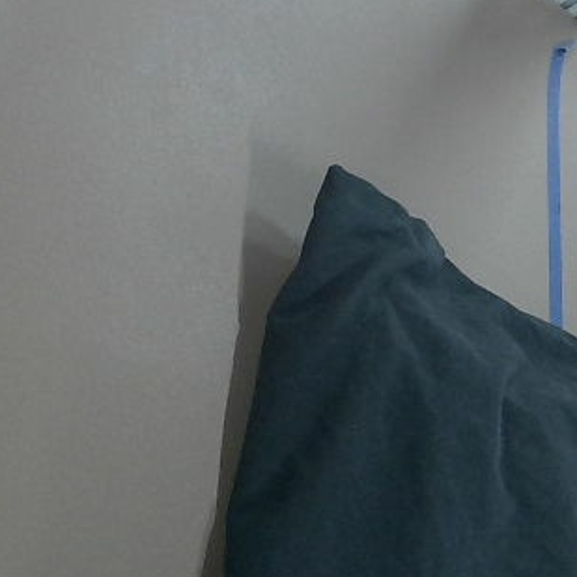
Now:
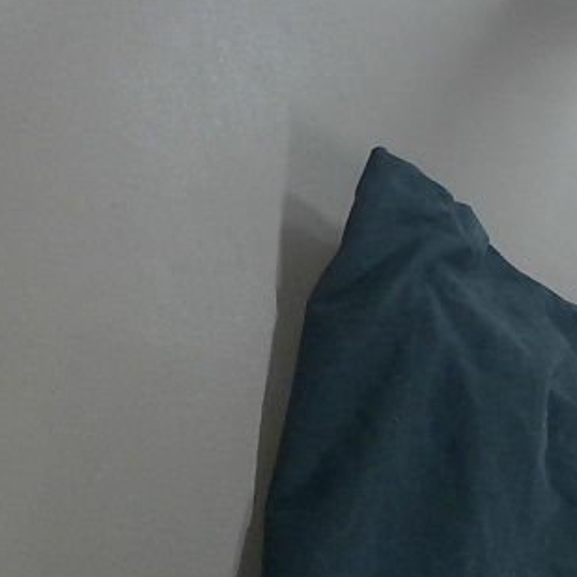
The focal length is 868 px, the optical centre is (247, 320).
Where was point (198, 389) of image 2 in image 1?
[162, 398]
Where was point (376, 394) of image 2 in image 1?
[334, 402]
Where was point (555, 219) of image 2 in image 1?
[511, 233]
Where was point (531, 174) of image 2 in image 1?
[487, 190]
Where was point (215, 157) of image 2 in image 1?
[178, 176]
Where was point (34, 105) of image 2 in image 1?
[1, 127]
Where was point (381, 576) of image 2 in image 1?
out of view
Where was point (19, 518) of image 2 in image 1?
out of view
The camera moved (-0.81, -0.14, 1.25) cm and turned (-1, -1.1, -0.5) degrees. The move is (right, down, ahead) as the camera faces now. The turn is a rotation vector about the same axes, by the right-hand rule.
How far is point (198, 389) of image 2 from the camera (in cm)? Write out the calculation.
In image 1: (162, 398)
Lens distortion: small
Without the rotation = (162, 398) rotated by (1, 1.1, 0.5) degrees = (178, 382)
Disparity in x = 178 - 198 = -20 px
Pixels from centre = 178 - 247 = -69 px
Depth = (focal length * move right - pixels from centre * move ahead) / disparity = (868 * (-0.81) - (-69) * 1.25) / (-20) = (-703.08 - (-86.25)) / (-20) = -616.83 / (-20) = 30.8 cm
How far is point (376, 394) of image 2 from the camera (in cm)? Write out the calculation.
In image 1: (334, 402)
Lens distortion: small
Without the rotation = (334, 402) rotated by (1, 1.1, 0.5) degrees = (350, 388)
Disparity in x = 350 - 376 = -26 px
Pixels from centre = 350 - 247 = 103 px
Depth = (focal length * move right - pixels from centre * move ahead) / disparity = (868 * (-0.81) - 103 * 1.25) / (-26) = (-703.08 - 128.75) / (-26) = -831.83 / (-26) = 32.0 cm
